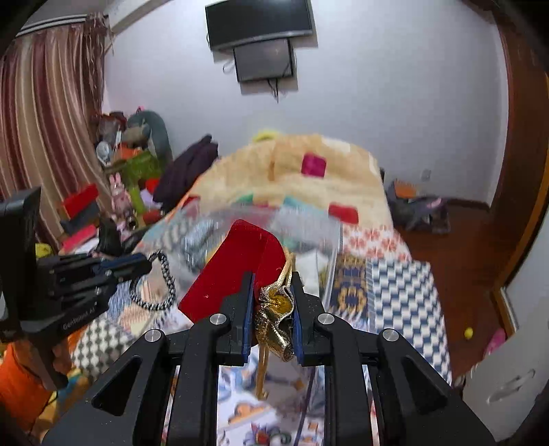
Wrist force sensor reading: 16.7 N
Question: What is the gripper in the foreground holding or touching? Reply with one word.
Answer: Pouch

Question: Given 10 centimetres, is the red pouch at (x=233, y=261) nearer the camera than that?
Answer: no

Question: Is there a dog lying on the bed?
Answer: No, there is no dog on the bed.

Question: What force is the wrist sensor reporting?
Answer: 16.7 N

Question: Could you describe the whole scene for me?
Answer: This is a bedroom with a bed covered in patterned fabric, a clear plastic bin on top of it, and a pile of toys and other belongings in the corner to the left. A dark screen is mounted on the pale wall, and there are curtains on the left and a brown door on the right. Black gripper parts fill the bottom of the view, with a red and gold cloth item just beyond them.

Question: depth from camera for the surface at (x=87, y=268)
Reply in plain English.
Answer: The surface at (x=87, y=268) appears at a camera distance of 15.6 centimetres.

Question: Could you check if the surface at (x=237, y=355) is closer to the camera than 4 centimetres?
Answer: no

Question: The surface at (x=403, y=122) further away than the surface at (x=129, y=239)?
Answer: yes

